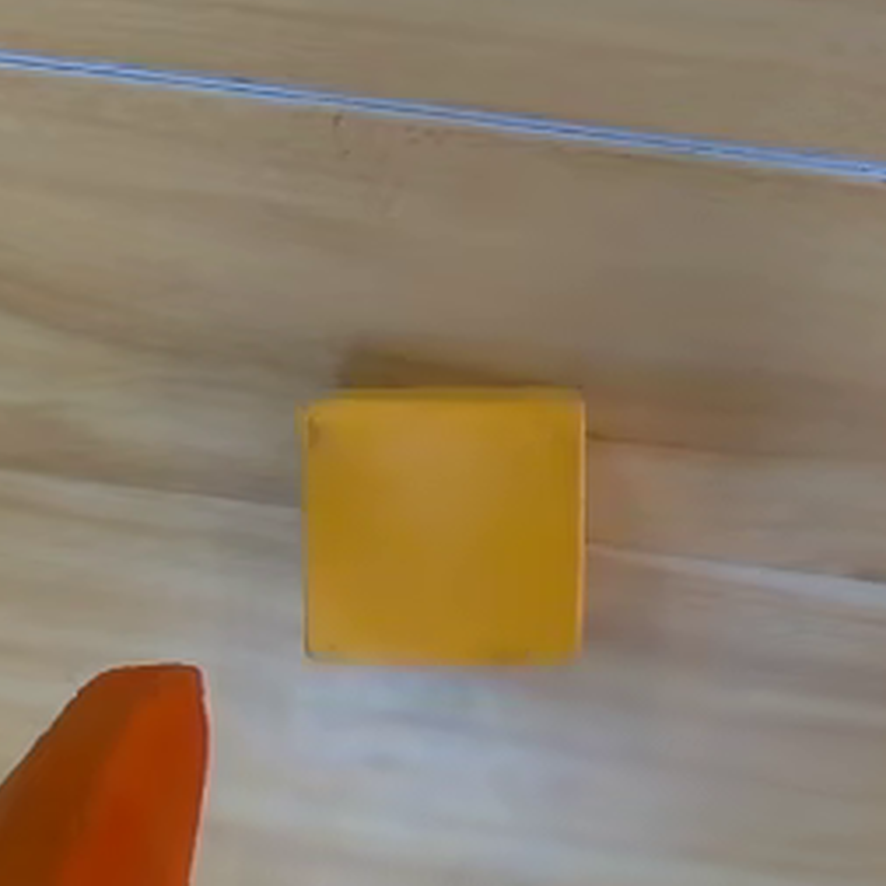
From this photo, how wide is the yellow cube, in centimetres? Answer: I'd estimate 4.0 centimetres.
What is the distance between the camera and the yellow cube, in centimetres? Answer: About 19.5 centimetres from the camera.
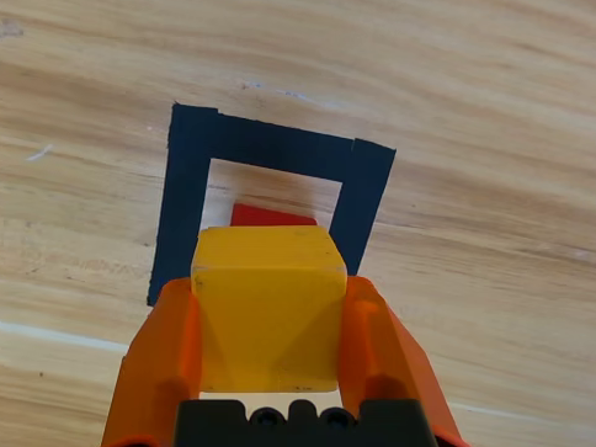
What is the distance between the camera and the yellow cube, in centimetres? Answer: About 12.8 centimetres from the camera.
